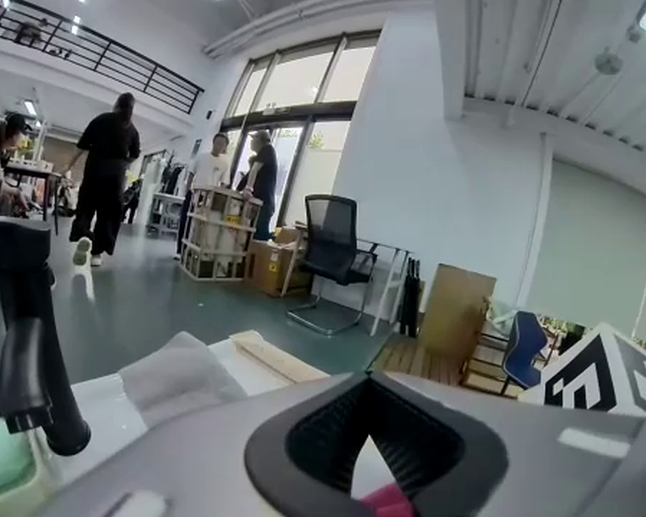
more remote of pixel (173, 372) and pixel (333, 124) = pixel (333, 124)
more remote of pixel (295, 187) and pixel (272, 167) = pixel (295, 187)
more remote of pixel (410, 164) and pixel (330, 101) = pixel (330, 101)
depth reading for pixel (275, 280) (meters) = 2.08
